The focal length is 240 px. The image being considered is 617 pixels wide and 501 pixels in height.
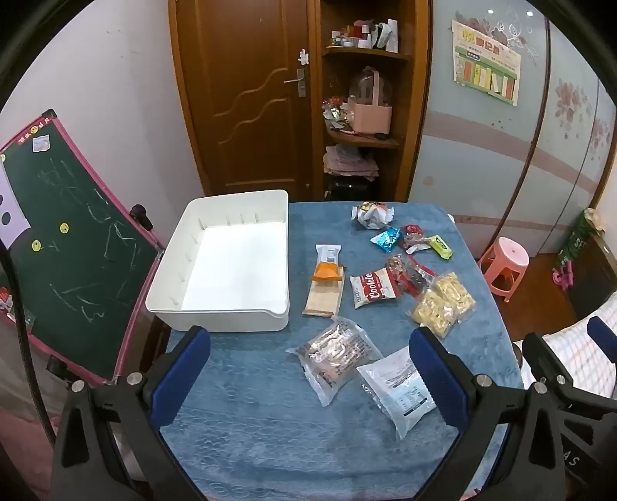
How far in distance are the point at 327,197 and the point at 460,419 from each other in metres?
1.422

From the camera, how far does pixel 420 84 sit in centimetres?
61.0

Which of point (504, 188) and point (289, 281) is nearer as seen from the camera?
point (289, 281)

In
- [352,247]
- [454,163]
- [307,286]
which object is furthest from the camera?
[454,163]

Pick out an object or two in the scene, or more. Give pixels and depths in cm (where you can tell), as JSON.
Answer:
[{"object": "crumpled white wrapper", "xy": [373, 213], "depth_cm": 51.3}, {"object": "table", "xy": [247, 431], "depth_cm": 26.9}, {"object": "tan wafer pack", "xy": [325, 286], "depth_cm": 42.6}, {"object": "green chalkboard", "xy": [73, 246]}]

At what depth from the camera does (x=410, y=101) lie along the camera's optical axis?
0.673 meters

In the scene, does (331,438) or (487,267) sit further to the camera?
(487,267)

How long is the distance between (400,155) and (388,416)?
3.075ft

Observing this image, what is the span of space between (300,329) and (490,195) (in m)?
1.252

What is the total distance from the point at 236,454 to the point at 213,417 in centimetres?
6.7

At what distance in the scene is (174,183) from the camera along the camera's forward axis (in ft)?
4.032

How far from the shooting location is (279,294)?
0.432m

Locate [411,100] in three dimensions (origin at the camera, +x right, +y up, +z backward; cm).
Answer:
(38.7, 59.7, -66.8)

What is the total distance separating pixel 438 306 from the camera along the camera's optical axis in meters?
0.357

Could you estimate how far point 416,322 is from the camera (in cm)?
37.9

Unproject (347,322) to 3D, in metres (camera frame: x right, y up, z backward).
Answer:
(0.064, -0.096, -0.364)

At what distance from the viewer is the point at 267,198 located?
1.732ft

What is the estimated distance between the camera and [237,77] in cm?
106.7
